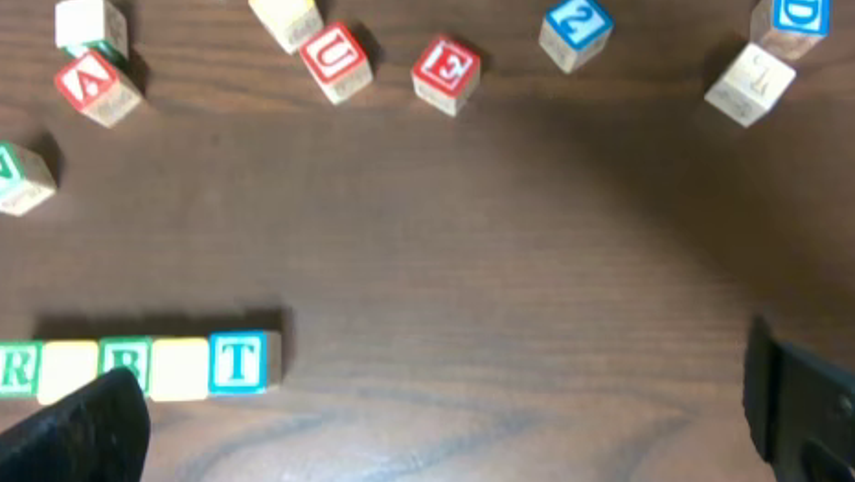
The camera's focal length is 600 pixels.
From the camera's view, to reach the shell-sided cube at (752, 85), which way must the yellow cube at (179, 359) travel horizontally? Right.
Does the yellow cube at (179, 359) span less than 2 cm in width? No.
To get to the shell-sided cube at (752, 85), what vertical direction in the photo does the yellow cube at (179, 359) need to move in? Up.
